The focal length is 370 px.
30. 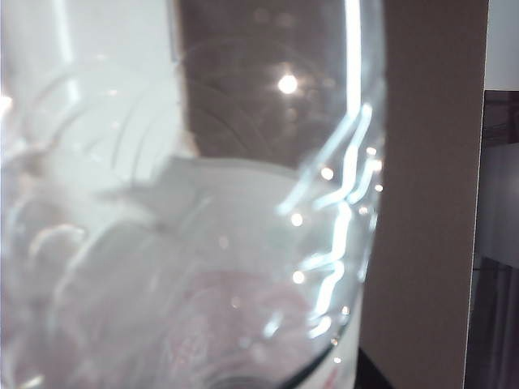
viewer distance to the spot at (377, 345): 14.0 in
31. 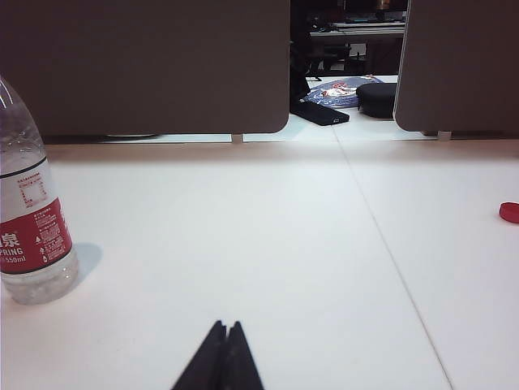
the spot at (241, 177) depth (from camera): 23.1 in
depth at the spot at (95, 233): 17.7 in
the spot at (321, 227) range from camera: 17.7 in
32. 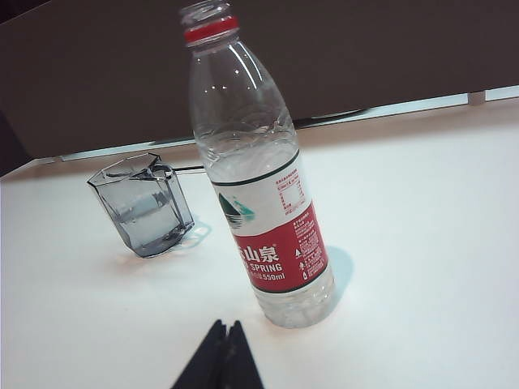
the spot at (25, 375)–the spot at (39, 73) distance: 30.0 in
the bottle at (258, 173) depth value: 8.9 in
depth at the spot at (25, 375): 12.6 in
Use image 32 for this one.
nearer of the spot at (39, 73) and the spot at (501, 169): The spot at (501, 169)
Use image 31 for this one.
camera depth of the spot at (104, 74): 26.5 in
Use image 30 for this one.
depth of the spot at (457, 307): 13.9 in
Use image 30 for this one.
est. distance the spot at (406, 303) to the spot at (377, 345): 1.9 in
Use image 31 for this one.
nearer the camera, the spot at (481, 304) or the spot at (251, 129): The spot at (481, 304)
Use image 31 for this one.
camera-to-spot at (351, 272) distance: 14.7 in
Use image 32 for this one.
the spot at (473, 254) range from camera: 11.6 in
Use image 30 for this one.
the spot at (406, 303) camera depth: 13.9 in
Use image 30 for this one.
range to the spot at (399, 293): 13.8 in
